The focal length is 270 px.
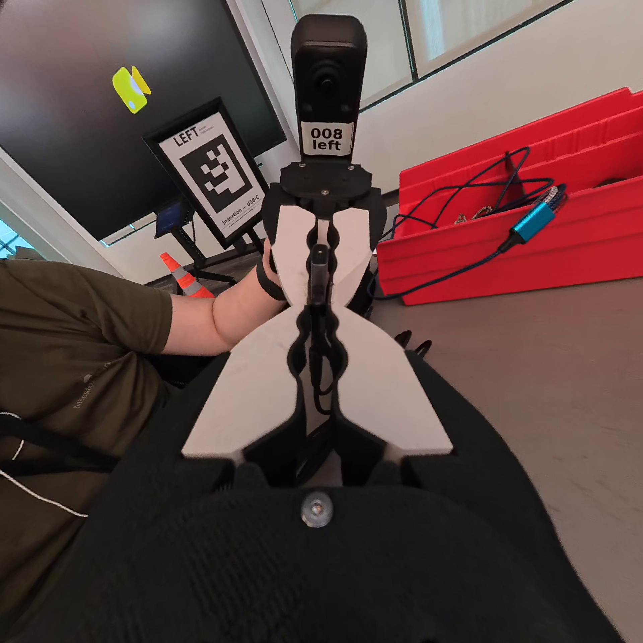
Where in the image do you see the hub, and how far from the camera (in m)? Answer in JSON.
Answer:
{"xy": [318, 275], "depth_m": 0.135}

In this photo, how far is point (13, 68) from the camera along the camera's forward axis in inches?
49.76

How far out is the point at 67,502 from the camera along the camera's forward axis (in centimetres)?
30.0

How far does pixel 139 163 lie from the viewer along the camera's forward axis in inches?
56.81

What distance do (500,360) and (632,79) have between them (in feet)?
9.81

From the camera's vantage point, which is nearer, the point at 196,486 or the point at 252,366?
the point at 196,486

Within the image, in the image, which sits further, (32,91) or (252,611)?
(32,91)

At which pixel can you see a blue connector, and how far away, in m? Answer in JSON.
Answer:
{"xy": [532, 222], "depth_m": 0.195}

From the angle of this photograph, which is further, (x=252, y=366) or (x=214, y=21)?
(x=214, y=21)

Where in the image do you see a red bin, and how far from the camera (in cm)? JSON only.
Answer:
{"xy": [521, 261], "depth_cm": 25.5}

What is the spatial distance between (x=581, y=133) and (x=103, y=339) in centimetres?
66.2

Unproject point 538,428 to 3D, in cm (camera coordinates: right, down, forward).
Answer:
(15.7, 7.8, 19.5)

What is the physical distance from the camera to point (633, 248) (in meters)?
0.22

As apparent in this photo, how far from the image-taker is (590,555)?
0.477 feet

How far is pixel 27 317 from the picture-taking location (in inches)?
12.58

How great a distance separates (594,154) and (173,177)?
0.80 meters

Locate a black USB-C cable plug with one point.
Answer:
(317, 362)

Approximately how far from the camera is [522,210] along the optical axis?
0.715 ft

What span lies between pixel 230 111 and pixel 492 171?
1233 mm

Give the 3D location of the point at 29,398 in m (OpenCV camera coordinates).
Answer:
(-0.325, 0.086, 0.300)

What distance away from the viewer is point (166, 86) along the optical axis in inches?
45.81
